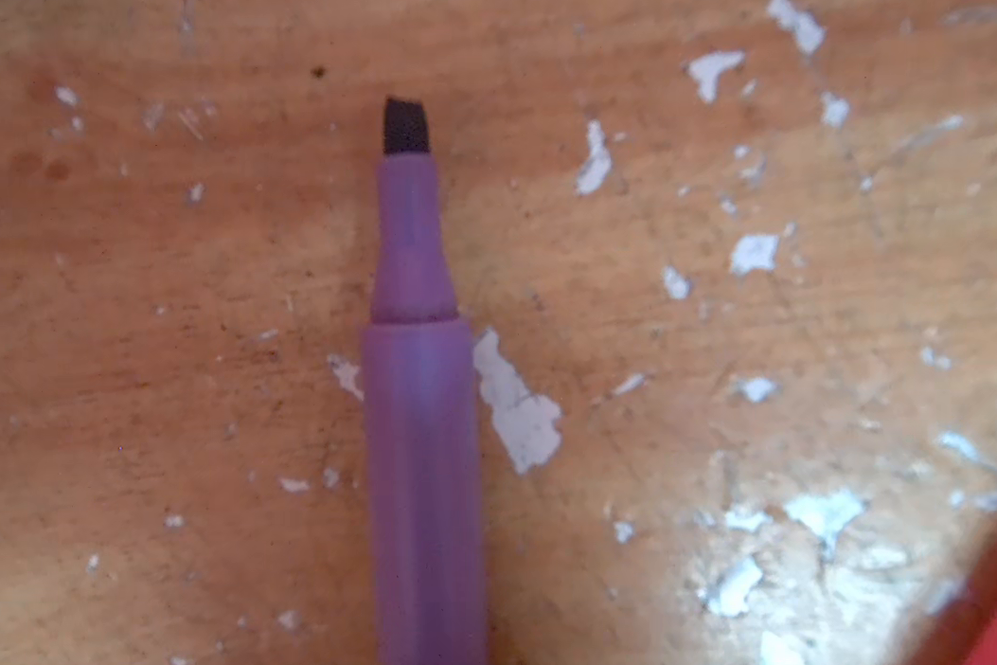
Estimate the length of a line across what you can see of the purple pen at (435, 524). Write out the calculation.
Actual span ≈ 1.5 cm
Edge pixels: (371, 528), (481, 522)
Span in the image = √((481 - 371)² + (528 - 522)²) = 110 px
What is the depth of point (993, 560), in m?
0.086
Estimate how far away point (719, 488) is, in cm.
9.0
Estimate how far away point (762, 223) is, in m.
0.085
